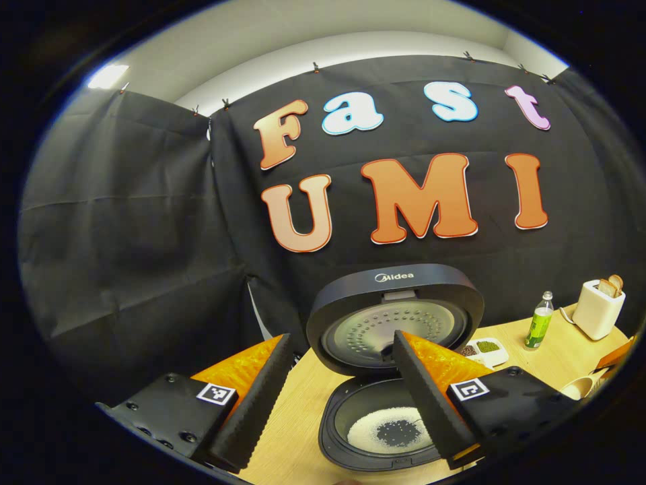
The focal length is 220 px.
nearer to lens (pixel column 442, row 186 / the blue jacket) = No blue jacket in this image
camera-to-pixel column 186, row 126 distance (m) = 0.777
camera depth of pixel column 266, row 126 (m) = 0.843
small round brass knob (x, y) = Not in the image
